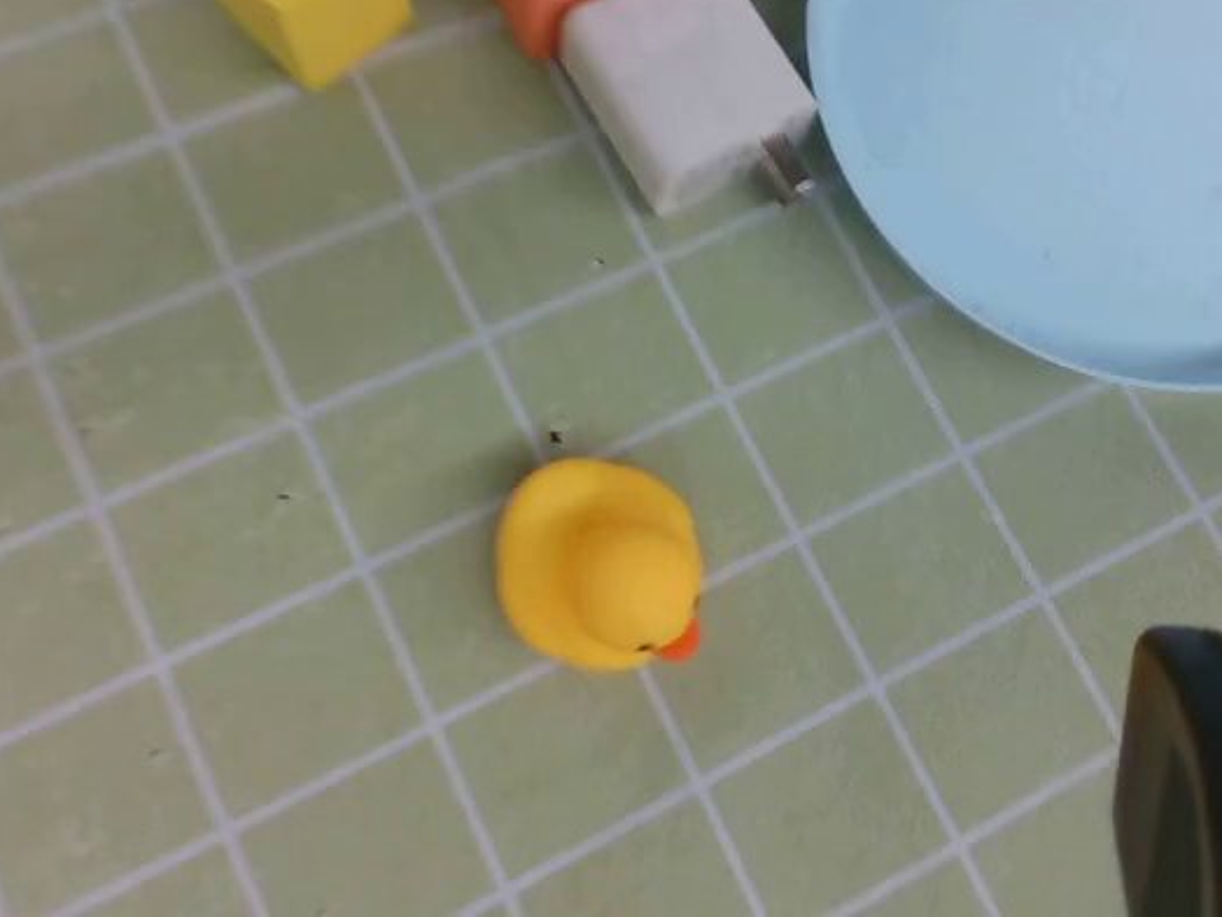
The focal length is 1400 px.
> If a level laser beam moves upward across the image from its bottom, which of the yellow duck or the white block @ (670, 54) does it cross first?
the yellow duck
> If the picture loses rows of pixels from its top, does the yellow duck outlast the white block @ (670, 54)?
yes
